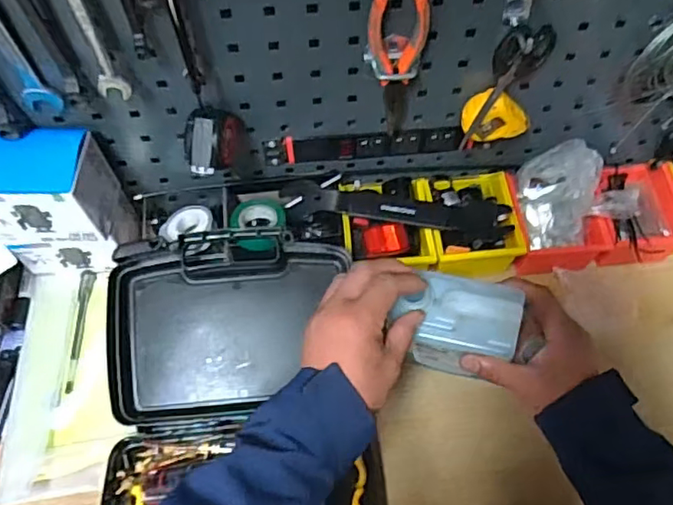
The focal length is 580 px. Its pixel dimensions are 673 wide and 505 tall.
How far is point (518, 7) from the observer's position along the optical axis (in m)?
0.538

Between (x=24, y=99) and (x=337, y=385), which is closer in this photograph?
(x=337, y=385)

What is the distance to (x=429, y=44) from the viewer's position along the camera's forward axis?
0.572 metres

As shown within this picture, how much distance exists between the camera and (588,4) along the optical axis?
54.3 cm

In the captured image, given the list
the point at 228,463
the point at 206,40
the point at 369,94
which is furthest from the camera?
the point at 369,94

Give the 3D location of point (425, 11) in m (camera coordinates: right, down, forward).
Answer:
(0.078, -0.212, 0.517)

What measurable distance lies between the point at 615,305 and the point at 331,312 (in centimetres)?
41.7

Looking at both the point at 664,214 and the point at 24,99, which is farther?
the point at 664,214

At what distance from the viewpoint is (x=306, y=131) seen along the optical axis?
0.658 meters

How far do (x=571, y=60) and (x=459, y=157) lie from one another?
0.572 ft

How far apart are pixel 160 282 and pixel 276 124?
219 millimetres

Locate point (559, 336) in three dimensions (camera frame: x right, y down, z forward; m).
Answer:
(0.205, 0.077, 0.522)

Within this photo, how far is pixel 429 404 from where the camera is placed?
648mm

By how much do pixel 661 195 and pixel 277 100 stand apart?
49.7cm

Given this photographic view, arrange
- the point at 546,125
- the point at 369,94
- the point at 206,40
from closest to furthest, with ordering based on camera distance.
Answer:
the point at 206,40 < the point at 369,94 < the point at 546,125

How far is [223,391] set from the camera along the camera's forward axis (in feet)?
2.083

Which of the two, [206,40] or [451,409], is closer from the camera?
[206,40]

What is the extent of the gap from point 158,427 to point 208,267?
7.13 inches

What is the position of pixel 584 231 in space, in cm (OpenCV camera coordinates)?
(29.9, -2.6, 68.9)

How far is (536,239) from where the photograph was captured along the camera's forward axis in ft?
2.304

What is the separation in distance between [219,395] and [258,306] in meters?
0.106

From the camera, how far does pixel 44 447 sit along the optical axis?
62.2 cm

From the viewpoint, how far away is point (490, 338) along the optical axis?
20.08 inches
